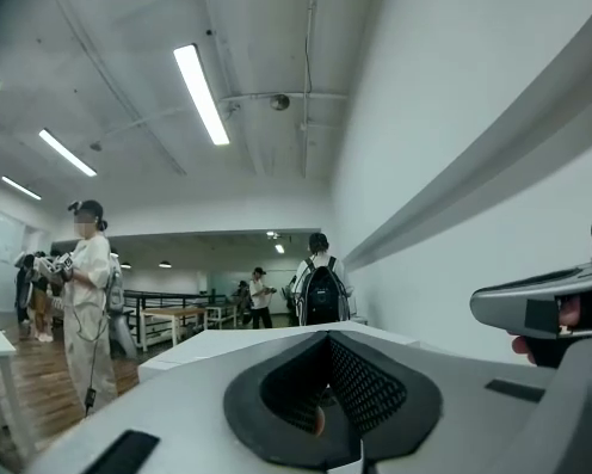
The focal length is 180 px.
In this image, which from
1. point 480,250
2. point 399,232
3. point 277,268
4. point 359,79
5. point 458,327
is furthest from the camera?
point 277,268

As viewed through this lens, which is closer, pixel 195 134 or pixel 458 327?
pixel 458 327

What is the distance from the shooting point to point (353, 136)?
1.543 meters

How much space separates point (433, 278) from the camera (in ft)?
2.457

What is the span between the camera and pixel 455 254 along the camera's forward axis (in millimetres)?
605

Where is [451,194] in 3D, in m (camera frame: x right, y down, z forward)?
(0.681, -0.201, 0.612)

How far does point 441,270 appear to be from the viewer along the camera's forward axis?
69.6 cm

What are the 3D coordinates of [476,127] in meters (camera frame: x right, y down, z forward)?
(0.515, -0.339, 0.324)

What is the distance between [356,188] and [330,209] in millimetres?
1418

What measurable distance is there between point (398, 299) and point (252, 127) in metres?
2.588

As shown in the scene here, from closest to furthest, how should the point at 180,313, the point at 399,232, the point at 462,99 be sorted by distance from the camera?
1. the point at 462,99
2. the point at 399,232
3. the point at 180,313

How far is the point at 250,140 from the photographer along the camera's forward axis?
2.436 metres

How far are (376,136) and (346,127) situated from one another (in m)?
0.865

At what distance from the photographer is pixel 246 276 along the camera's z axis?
4730mm

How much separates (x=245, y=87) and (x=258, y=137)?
769 millimetres

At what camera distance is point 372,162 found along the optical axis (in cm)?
115.3

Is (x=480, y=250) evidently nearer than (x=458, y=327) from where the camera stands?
Yes

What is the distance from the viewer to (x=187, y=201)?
3118mm

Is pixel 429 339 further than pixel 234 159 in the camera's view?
No

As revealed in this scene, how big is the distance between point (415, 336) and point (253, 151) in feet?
9.643

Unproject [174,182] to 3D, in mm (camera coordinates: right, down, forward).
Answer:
(-2380, -1061, 3226)

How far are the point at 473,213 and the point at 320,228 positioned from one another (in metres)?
2.423

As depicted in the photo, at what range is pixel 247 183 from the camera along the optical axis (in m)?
3.161
